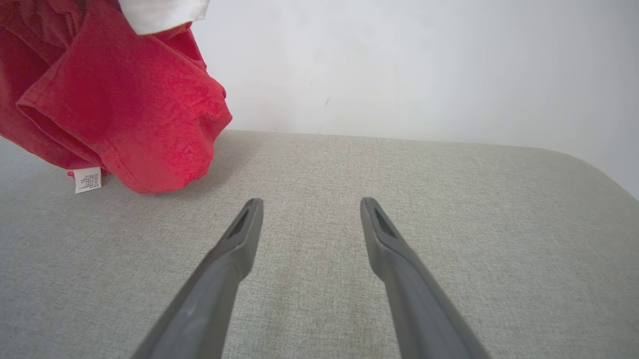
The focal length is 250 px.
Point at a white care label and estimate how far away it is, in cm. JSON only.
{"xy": [88, 180], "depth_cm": 27.1}
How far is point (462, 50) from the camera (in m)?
0.410
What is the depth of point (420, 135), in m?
0.512
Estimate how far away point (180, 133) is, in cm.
21.5
